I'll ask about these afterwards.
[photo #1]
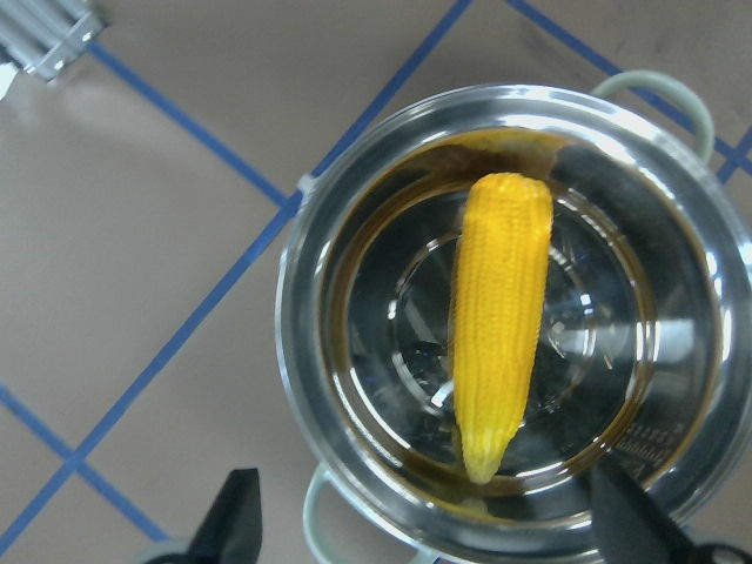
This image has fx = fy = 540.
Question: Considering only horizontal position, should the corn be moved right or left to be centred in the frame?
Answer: left

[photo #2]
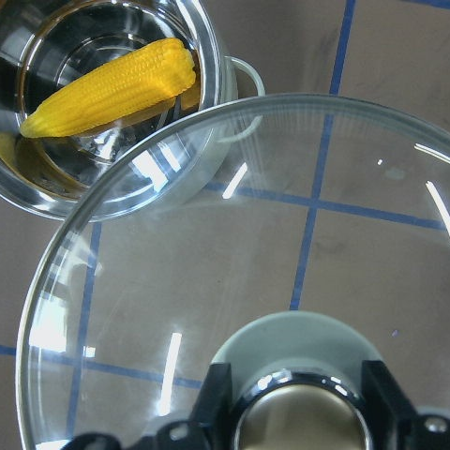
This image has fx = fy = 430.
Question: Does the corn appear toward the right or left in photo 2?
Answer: left

